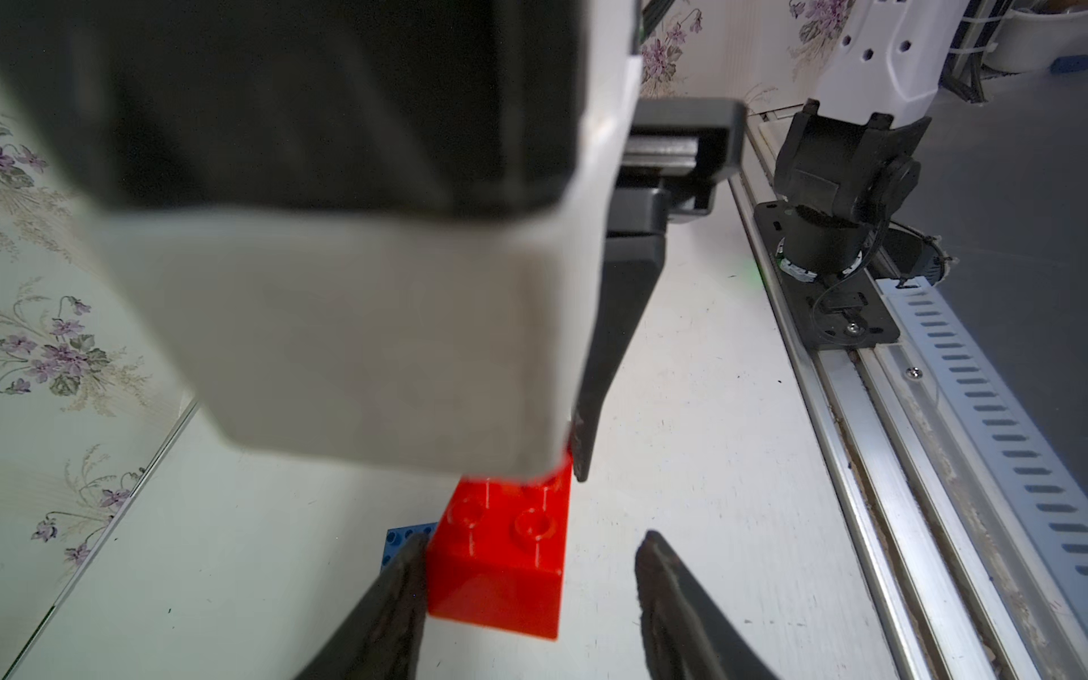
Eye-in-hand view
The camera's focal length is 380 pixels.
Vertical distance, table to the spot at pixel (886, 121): 6.1 in
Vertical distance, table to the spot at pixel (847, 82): 6.7 in
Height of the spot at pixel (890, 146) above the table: 5.4 in
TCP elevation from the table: 8.7 in
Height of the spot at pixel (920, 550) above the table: 0.0 in
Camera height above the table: 12.7 in
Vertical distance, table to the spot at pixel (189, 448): 0.0 in
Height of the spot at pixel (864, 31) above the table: 7.8 in
